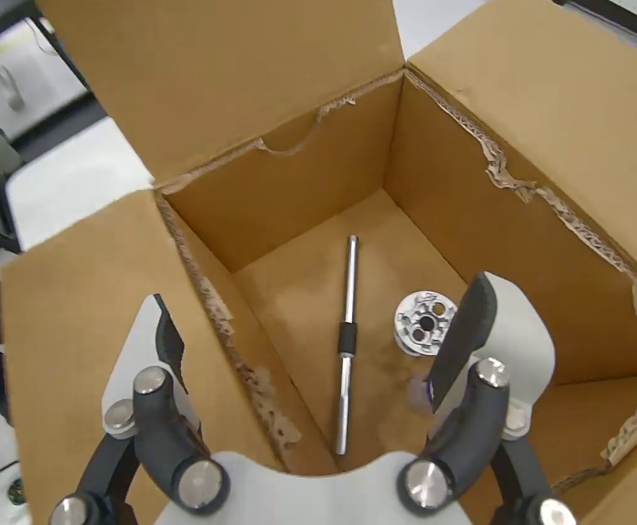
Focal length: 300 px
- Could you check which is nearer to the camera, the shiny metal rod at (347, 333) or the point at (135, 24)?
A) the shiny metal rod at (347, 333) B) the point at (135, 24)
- B
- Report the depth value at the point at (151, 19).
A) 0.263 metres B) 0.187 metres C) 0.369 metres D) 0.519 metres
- B
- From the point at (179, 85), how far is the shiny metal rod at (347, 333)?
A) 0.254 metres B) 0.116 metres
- A
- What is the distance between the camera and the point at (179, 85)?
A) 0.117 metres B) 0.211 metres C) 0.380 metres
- B
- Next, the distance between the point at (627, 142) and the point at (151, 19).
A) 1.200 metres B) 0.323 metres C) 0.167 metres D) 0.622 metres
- B
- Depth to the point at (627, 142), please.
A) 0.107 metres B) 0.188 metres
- B
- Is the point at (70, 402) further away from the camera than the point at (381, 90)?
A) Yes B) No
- B
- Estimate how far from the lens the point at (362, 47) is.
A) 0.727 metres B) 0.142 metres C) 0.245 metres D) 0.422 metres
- C
